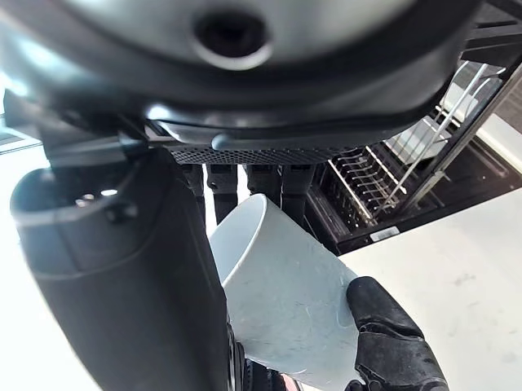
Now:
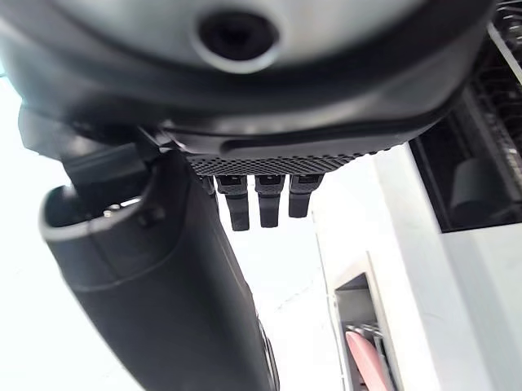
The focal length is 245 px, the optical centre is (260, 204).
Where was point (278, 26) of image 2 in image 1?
moved
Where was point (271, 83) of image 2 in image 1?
on the gripper
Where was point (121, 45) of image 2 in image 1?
on the gripper
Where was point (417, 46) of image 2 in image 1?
on the gripper
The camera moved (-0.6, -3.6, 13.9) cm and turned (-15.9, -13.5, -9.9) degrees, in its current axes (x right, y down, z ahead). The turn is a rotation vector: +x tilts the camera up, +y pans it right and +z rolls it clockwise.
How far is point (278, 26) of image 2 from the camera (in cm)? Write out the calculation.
In image 1: it moved, so can't triangulate
Estimated depth ≈ 4.1 cm
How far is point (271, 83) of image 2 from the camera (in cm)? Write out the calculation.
In image 1: it moves with the camera, so can't triangulate
Estimated depth ≈ 4.8 cm
